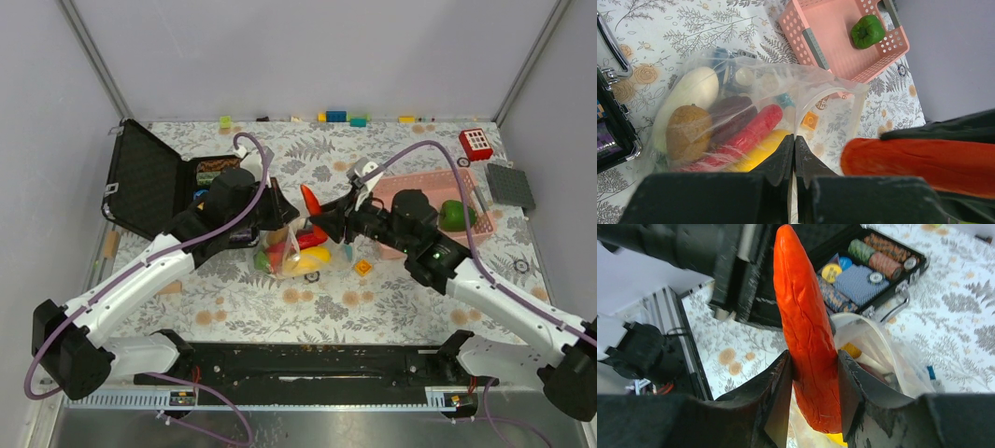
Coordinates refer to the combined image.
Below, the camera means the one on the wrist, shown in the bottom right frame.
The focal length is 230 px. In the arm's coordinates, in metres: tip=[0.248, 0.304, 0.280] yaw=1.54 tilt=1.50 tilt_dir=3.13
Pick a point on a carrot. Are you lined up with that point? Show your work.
Carrot: at (803, 319)
Going straight down, the gripper lands at: (815, 355)
Offset right in the picture ≈ 0.002 m
Offset up in the picture ≈ 0.000 m
Picture right, in the arm's axes = (cos(yaw), sin(yaw)) = (cos(1.54), sin(1.54)) = (0.031, 1.000)
Picture up, in the arm's axes = (-sin(yaw), cos(yaw)) = (-1.000, 0.031)
Move = offset right × picture right + offset up × picture up = 0.002 × (0.031, 1.000) + 0.000 × (-1.000, 0.031) = (0.000, 0.002) m
Goal = tip + move = (0.248, 0.304) + (0.000, 0.002) = (0.248, 0.306) m
Length of the move = √(0.000² + 0.002²) = 0.002 m
Lined up (within 0.02 m)? 0.002 < 0.02, so yes
